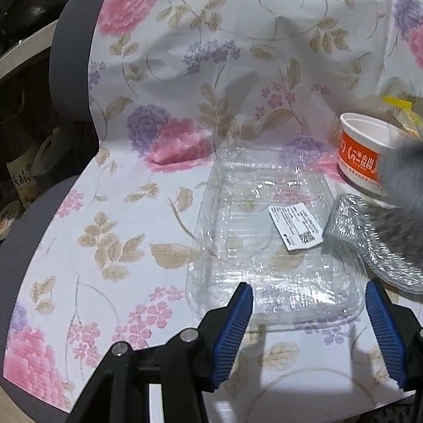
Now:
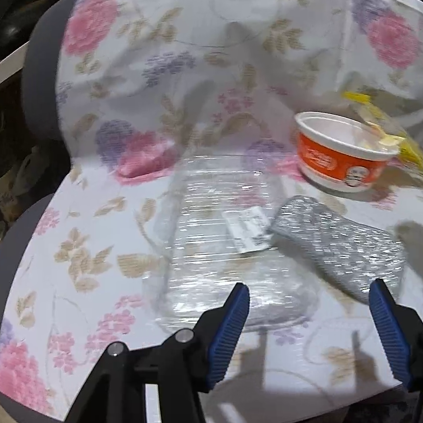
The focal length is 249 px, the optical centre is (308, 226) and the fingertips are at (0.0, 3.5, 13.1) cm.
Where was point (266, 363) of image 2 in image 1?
[313, 362]
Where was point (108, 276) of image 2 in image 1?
[141, 265]
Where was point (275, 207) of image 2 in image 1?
[318, 205]
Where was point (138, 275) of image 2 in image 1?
[175, 266]
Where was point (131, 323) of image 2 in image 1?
[168, 316]
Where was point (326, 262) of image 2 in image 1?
[377, 263]
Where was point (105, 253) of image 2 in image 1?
[137, 240]
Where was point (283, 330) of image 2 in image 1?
[331, 329]
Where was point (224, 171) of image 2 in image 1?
[264, 165]
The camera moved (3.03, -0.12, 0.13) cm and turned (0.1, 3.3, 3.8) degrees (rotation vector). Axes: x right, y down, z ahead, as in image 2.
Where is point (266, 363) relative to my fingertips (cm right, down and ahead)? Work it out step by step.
Same point in image 1: (313, 362)
Lens distortion: too large to triangulate
Depth by eye ≈ 15.1 cm
Right of the camera ≈ -2.9 cm
Down from the camera ≈ 9.4 cm
From the fingertips = (right, down, depth) − fingertips = (-2.9, 9.4, 15.1) − (0.0, 3.5, 13.1) = (-2.9, 5.9, 2.0) cm
Is that point where the fingertips would close? no
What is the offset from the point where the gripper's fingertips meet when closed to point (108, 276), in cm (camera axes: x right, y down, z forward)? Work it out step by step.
Same point in image 1: (141, 265)
Lens distortion: too large to triangulate
Depth by eye ≈ 17.4 cm
Right of the camera ≈ -18.8 cm
Down from the camera ≈ 4.7 cm
From the fingertips = (right, down, depth) − fingertips = (-18.8, 4.7, 17.4) − (0.0, 3.5, 13.1) = (-18.8, 1.2, 4.3) cm
Is that point where the fingertips would close? no
